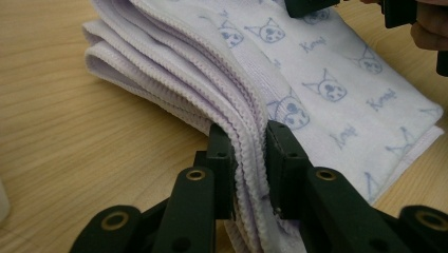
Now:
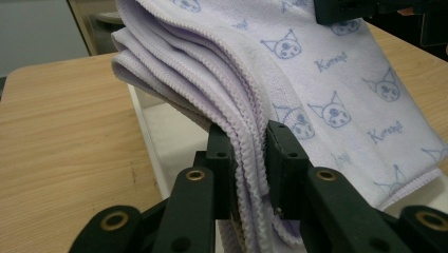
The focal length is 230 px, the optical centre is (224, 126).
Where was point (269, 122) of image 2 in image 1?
moved
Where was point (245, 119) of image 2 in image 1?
moved
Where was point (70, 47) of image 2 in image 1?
out of view
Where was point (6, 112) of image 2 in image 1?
out of view
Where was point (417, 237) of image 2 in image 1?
on the gripper
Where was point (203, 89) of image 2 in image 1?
moved
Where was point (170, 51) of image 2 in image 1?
moved
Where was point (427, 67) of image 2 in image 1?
out of view
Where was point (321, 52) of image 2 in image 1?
moved
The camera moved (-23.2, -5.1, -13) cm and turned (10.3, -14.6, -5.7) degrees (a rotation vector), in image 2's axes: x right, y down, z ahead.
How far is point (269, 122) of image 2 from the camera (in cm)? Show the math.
In image 1: it moved, so can't triangulate
Depth ≈ 10.0 cm
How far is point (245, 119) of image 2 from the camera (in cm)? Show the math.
In image 1: it moved, so can't triangulate
Depth ≈ 9.4 cm
